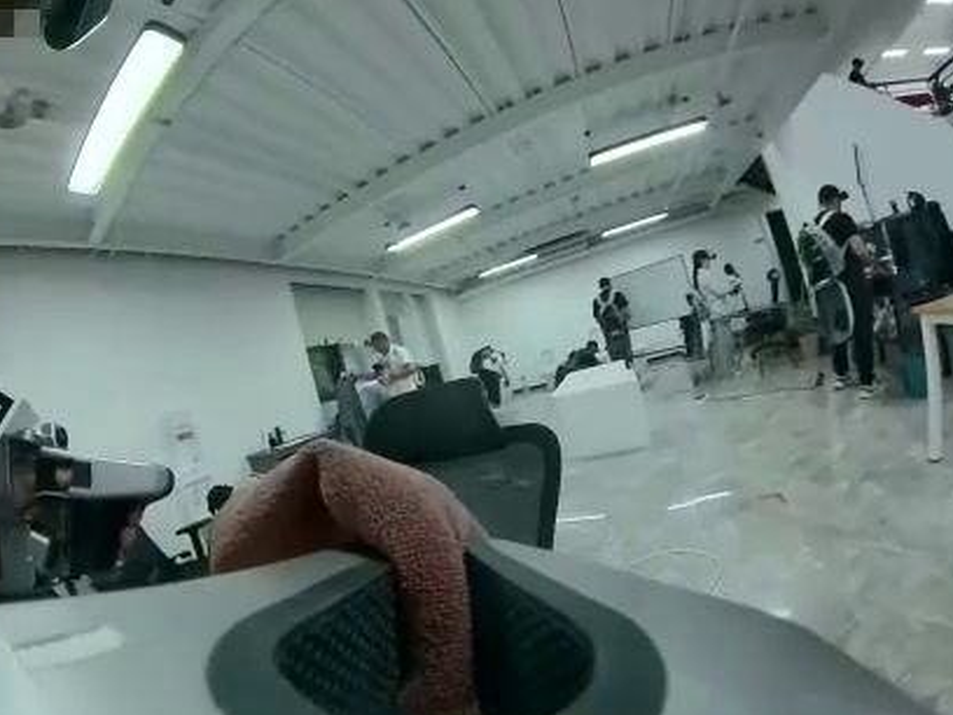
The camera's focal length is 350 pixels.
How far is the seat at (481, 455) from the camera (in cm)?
78.4
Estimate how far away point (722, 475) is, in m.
1.856
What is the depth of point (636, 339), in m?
5.084
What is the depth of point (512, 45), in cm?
189.1
